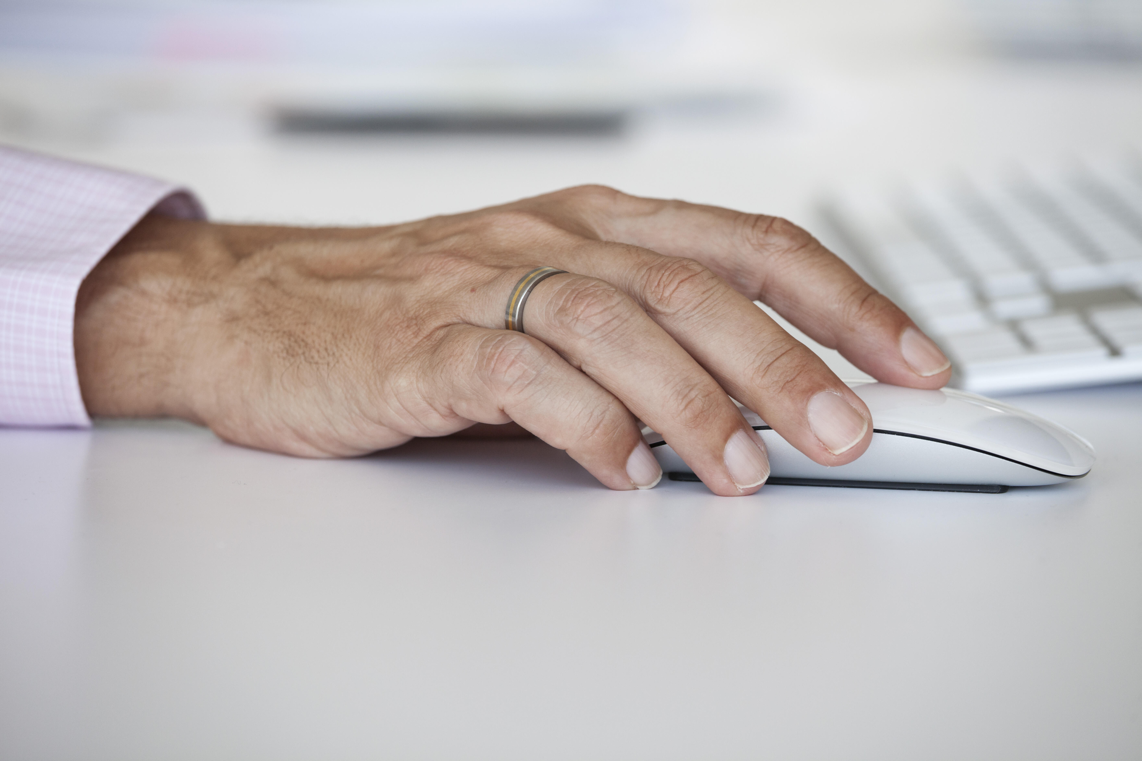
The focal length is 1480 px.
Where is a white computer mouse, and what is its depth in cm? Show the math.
Position in the image: (927, 447)
Edges: (653, 451), (1088, 444)
Size in pixels = sqrt((1088 - 653)^2 + (451 - 444)^2) = 435 px
True size: about 10.0 cm
Depth = focal length * true size / size in pixels = 1480 * 10.0 / 435 = 34.0 cm
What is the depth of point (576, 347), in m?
0.350
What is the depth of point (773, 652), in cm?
27.7
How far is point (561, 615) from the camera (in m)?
0.290
